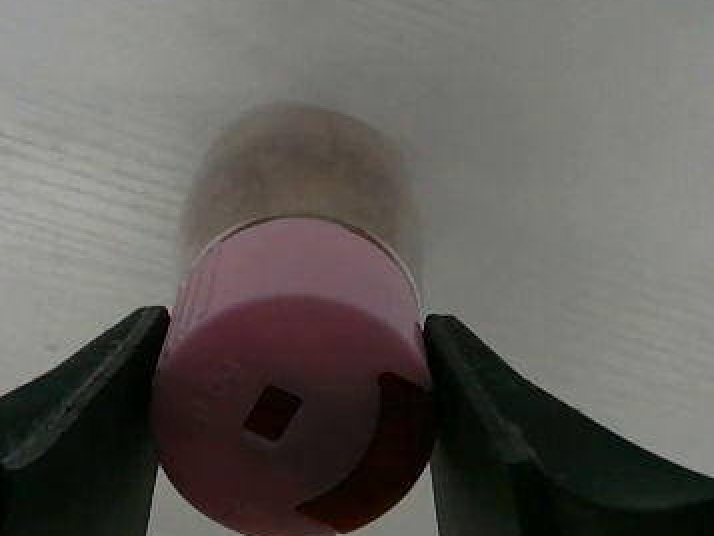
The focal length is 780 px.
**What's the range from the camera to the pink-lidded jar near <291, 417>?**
Close to 0.122 metres.

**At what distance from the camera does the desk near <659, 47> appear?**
The camera is 0.215 metres from the desk near <659, 47>.

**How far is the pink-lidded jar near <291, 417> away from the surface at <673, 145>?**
The distance is about 0.156 metres.

